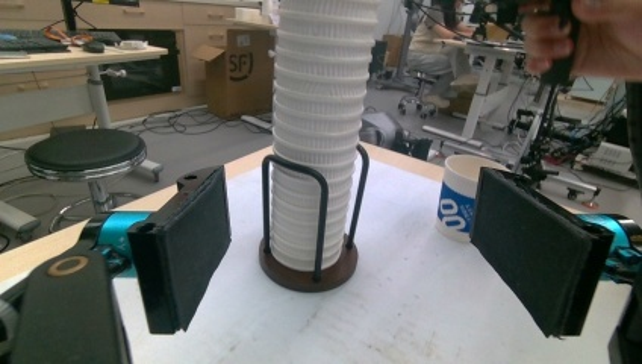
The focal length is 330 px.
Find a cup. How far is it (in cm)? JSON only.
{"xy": [456, 208], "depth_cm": 39.5}
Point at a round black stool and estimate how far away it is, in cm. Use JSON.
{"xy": [90, 155], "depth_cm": 98.0}
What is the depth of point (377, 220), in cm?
44.1
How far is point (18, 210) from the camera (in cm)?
131.2
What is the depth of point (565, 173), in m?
2.285
